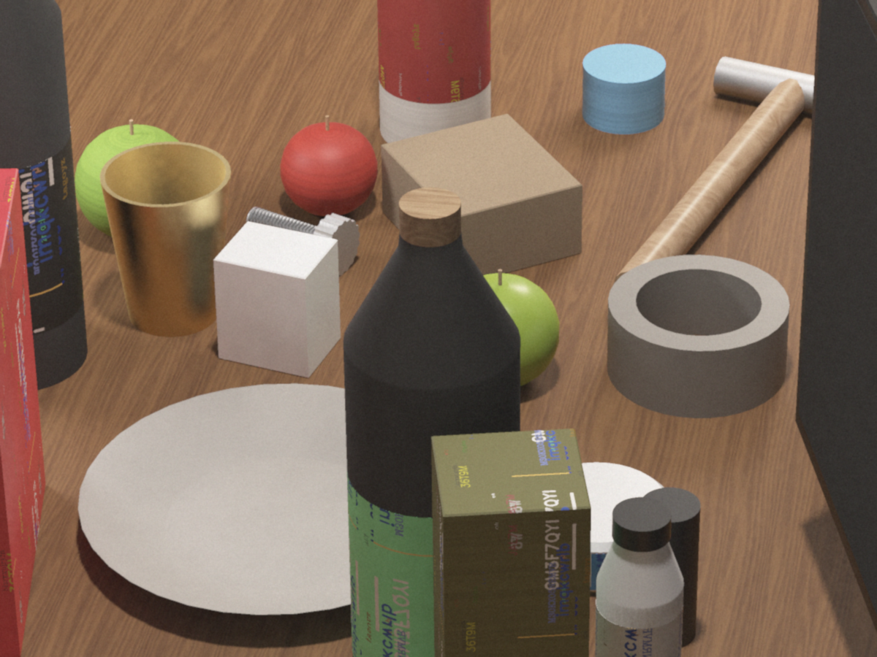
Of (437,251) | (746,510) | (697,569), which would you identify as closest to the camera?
(437,251)

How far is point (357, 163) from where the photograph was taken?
223.4 centimetres

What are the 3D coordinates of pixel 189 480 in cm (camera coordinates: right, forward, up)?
(-14.5, 200.4, -8.9)

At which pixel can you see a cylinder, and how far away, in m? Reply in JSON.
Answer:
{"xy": [623, 88], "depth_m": 2.335}

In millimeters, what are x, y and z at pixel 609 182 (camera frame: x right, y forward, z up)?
(114, 2299, 97)

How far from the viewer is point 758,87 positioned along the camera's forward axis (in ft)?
7.78

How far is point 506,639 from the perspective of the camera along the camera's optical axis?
1.63 metres

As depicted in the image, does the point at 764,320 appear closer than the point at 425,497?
No

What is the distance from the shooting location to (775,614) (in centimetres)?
189.9

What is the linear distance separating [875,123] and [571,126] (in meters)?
0.70

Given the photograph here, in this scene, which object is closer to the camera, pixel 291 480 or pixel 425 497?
pixel 425 497

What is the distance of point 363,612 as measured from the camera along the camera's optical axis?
69.68 inches

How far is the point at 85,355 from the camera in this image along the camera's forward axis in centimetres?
212.1

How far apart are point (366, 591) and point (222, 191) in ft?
1.36

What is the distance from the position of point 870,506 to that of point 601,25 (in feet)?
2.65

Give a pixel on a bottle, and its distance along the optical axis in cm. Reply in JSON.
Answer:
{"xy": [409, 394], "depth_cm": 167.6}

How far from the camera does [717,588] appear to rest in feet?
6.30

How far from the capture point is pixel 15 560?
1.86m

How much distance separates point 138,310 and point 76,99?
31.0 cm
